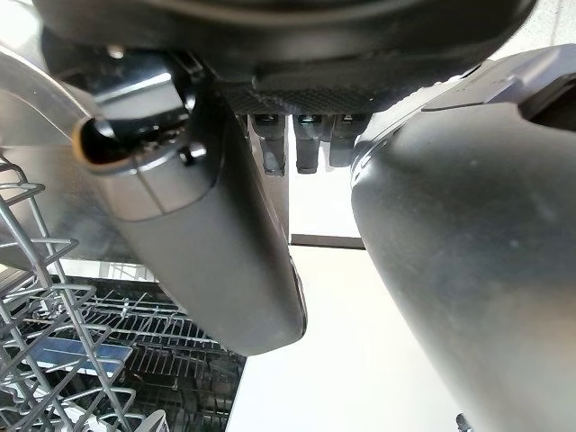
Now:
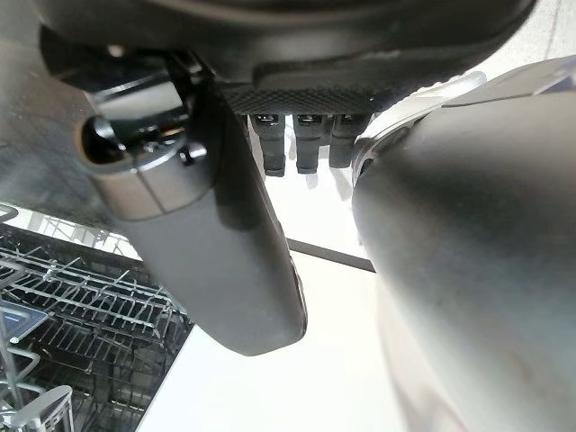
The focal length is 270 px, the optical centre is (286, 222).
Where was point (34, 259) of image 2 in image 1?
[110, 301]
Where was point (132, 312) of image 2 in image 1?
[200, 331]
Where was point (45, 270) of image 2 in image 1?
[121, 309]
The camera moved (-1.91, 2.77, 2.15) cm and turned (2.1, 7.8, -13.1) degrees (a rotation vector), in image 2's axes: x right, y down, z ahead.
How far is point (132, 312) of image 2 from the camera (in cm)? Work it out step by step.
Same point in image 1: (200, 331)
Lens distortion: small
With the camera's turn undone = (200, 331) rotated by (-2.1, -7.8, 13.1) degrees = (130, 321)
Shift in y = 321 − 312 = 9 px, too small to triangulate
Depth ≈ 56.6 cm
